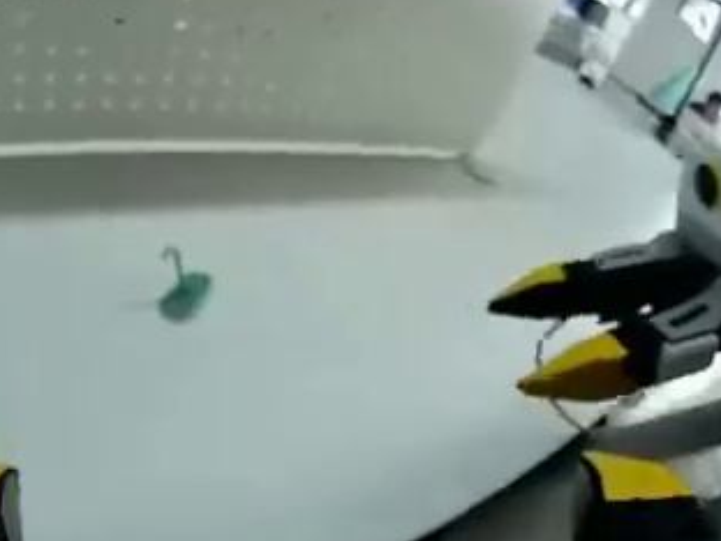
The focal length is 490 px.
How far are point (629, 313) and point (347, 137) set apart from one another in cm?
36.9

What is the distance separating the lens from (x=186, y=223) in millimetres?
370

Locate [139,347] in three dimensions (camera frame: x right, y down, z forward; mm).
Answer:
(-135, 50, 281)

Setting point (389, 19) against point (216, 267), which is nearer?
point (216, 267)

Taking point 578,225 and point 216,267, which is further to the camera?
point 578,225

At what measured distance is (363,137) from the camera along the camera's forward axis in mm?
546

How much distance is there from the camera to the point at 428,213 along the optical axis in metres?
0.524

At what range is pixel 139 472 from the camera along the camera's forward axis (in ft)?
0.751

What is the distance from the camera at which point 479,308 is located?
1.455 feet

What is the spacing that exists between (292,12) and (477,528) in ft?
1.391

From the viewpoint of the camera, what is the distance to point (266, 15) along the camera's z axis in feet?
1.210

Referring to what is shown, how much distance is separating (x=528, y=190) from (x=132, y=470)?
62.9 cm

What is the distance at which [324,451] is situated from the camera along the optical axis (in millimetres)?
286

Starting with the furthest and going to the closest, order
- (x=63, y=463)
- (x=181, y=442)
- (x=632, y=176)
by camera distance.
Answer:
1. (x=632, y=176)
2. (x=181, y=442)
3. (x=63, y=463)

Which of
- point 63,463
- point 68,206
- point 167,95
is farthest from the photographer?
point 167,95

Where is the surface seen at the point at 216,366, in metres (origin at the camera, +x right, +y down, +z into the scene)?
(-0.089, 0.061, 0.296)

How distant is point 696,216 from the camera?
21.7cm

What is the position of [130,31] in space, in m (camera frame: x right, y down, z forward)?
(-0.174, -0.185, 0.318)

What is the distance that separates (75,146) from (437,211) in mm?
375

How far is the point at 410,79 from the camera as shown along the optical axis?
511mm

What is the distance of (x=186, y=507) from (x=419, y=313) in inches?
9.61

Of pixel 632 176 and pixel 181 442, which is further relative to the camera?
pixel 632 176

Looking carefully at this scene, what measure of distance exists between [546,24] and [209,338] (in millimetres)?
553
